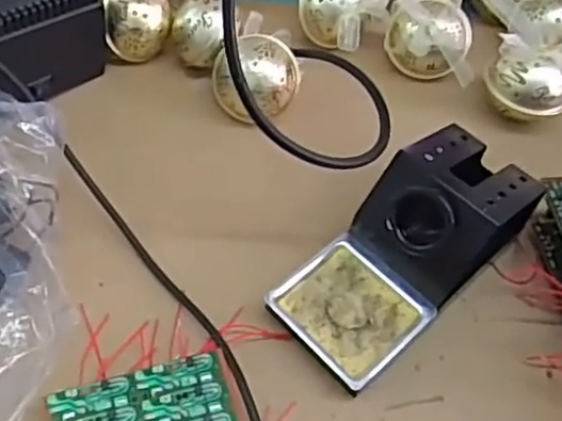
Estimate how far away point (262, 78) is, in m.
0.472
